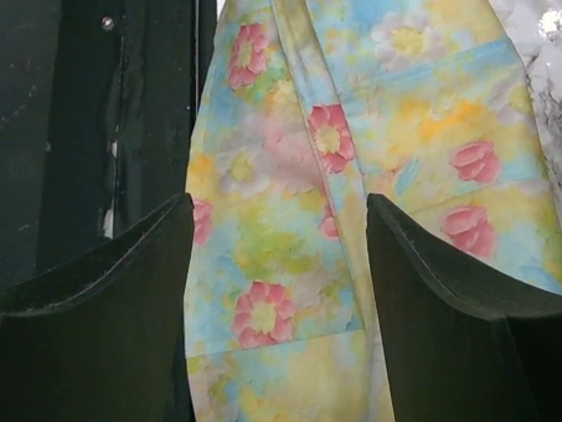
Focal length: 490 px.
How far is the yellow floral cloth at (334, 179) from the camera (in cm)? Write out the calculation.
Physical size ≈ 24.6 cm
Endpoints: (187, 179), (547, 179)
Size in the image = 547 - 187 = 360 px
Distance = focal length * physical size / size in the image = 490 * 24.6 / 360 = 33.5 cm
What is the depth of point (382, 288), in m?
0.119
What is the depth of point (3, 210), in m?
0.389
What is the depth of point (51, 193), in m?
0.387
